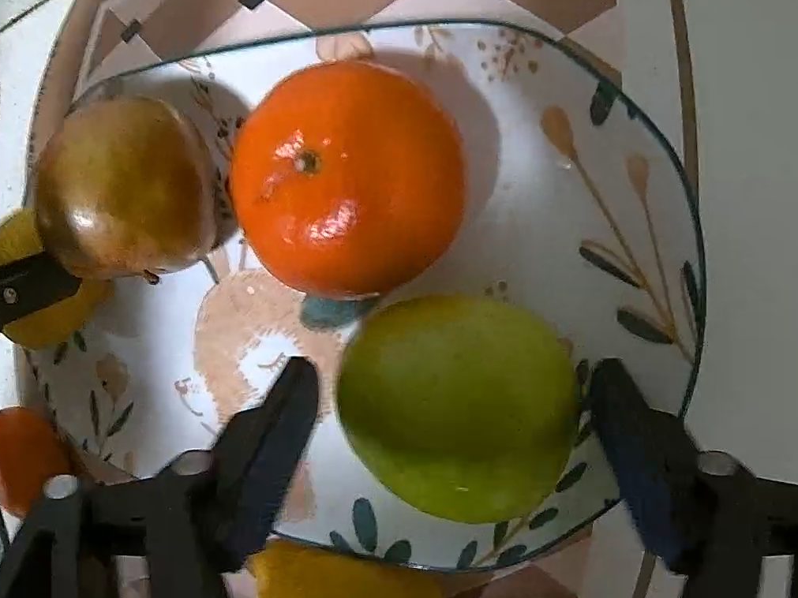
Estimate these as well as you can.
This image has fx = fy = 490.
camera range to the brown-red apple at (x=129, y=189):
4 inches
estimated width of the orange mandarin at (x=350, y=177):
2 inches
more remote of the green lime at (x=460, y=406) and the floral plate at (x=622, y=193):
the floral plate
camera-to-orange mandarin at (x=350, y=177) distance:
4 inches
